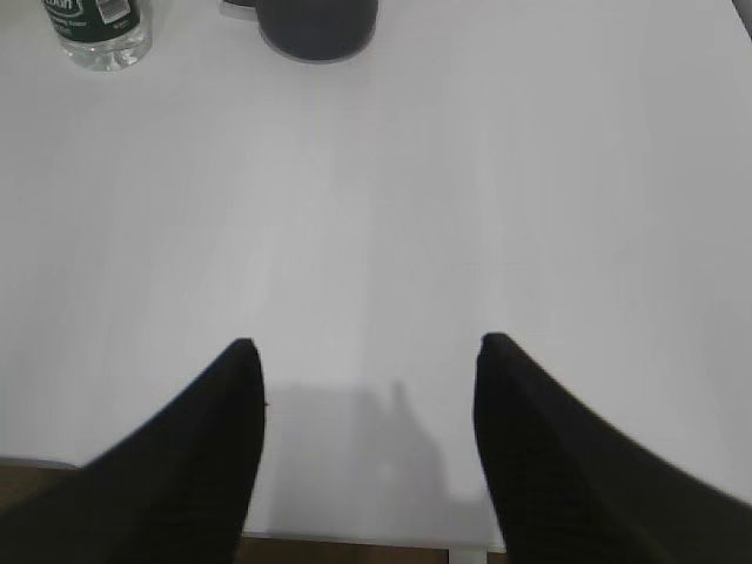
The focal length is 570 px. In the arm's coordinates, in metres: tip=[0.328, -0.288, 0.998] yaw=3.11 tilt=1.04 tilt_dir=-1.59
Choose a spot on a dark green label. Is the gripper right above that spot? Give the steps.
Dark green label: at (79, 20)
Spot straight below the gripper: (375, 527)
Gap right in the image ~ -0.177 m
Gap up in the image ~ 0.281 m
Image right, in the arm's axes = (cos(yaw), sin(yaw)) = (cos(3.11), sin(3.11)) = (-1.000, 0.032)
Image up, in the arm's axes = (-sin(yaw), cos(yaw)) = (-0.032, -1.000)
Move = gap right * image right + gap up * image up = -0.177 * (-1.000, 0.032) + 0.281 * (-0.032, -1.000) = (0.168, -0.287) m
Goal = tip + move = (0.328, -0.288) + (0.168, -0.287) = (0.496, -0.575) m
Distance to move = sqrt(0.168**2 + (-0.287)**2) = 0.333 m
Lined up (within 0.02 m)? 0.333 >= 0.02, so no
